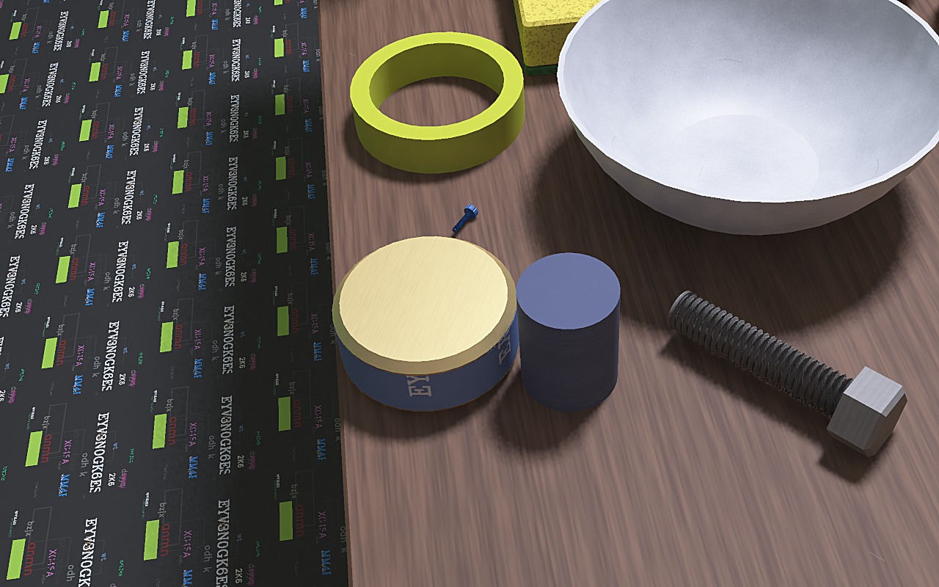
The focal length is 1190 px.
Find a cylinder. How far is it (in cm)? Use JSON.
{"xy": [568, 331], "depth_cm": 49.3}
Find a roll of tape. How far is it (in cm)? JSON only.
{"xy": [444, 140], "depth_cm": 63.3}
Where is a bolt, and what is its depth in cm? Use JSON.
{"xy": [802, 377], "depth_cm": 51.0}
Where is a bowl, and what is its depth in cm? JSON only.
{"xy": [753, 105], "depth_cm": 66.0}
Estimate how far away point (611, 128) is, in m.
0.631
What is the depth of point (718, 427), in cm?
52.2
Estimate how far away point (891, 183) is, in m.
0.537
